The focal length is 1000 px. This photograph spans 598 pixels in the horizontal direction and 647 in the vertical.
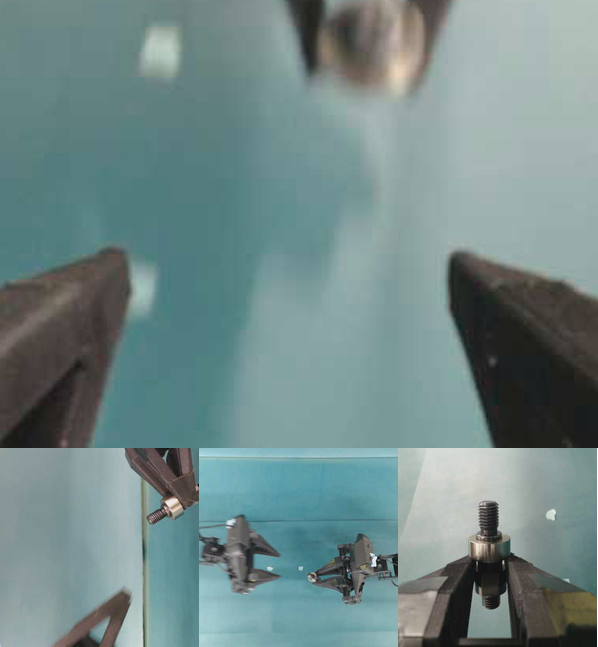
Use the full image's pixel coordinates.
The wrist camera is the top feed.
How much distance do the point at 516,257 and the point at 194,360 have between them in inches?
4.61

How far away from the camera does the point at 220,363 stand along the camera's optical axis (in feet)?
0.991

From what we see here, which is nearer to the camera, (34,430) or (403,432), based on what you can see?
(34,430)

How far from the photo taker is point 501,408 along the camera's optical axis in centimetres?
13.9

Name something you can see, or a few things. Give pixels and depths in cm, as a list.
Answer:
- blurred washer (373, 39): 25.1 cm

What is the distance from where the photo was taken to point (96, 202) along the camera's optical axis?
0.318 meters

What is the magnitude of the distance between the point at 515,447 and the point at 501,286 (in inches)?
0.95

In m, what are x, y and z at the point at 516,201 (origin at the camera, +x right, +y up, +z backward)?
(0.077, 0.008, -0.352)

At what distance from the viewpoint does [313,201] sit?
335mm

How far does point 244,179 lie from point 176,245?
1.33 inches

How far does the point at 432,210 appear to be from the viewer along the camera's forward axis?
0.343 meters

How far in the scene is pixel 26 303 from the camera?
0.116 metres

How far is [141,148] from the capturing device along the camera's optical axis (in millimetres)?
330

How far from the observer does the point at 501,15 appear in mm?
389

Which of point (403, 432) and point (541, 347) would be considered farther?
point (403, 432)

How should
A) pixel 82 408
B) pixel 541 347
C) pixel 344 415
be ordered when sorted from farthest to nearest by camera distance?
pixel 344 415 > pixel 82 408 > pixel 541 347

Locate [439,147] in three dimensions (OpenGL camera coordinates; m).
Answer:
(0.050, 0.027, -0.356)

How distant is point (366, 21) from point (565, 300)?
14.7cm
